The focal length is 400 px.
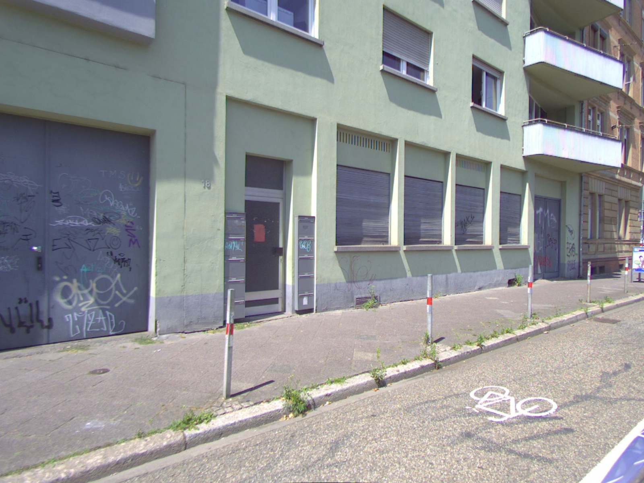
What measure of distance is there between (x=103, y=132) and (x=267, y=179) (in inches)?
104

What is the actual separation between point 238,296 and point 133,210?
6.56 feet

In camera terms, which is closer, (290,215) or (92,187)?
(92,187)

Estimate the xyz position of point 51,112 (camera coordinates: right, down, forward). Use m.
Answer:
(-3.30, -1.53, 4.94)

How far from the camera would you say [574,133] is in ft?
41.6

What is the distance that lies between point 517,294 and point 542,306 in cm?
180

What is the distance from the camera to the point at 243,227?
6.53 m

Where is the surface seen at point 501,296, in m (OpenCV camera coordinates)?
(4.45, 1.30, 9.81)

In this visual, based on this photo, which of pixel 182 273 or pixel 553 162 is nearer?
pixel 182 273

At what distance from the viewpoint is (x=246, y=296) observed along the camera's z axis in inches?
273

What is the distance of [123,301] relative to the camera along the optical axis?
568cm

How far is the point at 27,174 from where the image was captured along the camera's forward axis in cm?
500

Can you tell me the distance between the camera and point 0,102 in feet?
15.1

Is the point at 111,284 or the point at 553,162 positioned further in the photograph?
the point at 553,162

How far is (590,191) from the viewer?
1598 cm

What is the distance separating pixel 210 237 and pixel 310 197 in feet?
7.03

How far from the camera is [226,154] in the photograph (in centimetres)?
642

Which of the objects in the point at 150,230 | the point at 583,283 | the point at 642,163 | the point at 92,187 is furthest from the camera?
the point at 642,163

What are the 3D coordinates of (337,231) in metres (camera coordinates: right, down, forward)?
(0.31, -0.20, 8.02)

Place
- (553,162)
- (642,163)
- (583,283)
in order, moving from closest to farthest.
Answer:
(583,283) → (553,162) → (642,163)

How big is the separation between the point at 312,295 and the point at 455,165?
5.35 m

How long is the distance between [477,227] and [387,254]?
4.04 metres

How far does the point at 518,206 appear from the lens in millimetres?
12745
